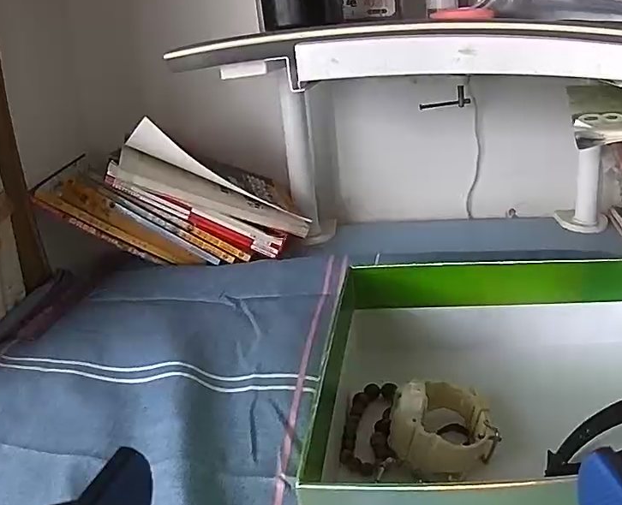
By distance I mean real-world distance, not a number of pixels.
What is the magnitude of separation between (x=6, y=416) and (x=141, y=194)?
0.275 meters

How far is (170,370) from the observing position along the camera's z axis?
39.7 centimetres

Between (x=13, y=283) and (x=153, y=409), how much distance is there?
0.265 metres

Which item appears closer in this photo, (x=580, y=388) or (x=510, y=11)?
(x=580, y=388)

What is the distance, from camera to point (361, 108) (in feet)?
2.117

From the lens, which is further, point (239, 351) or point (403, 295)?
point (239, 351)

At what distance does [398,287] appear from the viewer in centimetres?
37.1

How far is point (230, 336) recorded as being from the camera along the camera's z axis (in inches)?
17.62

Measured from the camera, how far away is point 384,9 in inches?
17.98

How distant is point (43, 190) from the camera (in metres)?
0.565

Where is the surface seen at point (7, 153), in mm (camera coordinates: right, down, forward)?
(-332, -114, 501)

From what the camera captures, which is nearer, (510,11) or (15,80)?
(510,11)

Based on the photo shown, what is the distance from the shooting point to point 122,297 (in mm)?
543

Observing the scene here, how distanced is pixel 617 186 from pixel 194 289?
540 millimetres

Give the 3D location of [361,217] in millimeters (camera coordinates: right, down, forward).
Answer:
(67, -47, 704)

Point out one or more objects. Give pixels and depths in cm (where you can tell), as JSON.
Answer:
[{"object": "black strap watch", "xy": [599, 435], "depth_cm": 27.0}, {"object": "dark bead bracelet", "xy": [367, 430]}, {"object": "cream watch", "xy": [445, 426]}, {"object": "white shelf", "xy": [449, 54], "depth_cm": 33.8}]

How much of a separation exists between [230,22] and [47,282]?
384mm

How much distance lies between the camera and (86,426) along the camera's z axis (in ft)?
1.158
